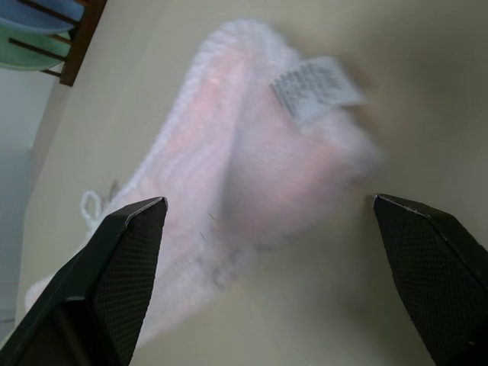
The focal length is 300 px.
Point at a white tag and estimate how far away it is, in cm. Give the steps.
Location: (314, 85)
Opposite edges: (278, 98), (348, 77)
Apparent span = sqrt((348 - 278)^2 + (98 - 77)^2) = 73 px
Physical span: about 2.4 cm
Depth = focal length * physical span / apparent span = 300 * 2.4 / 73 = 9.9 cm
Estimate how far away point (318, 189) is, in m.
0.101
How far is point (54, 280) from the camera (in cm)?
5.8
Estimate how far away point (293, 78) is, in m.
0.107
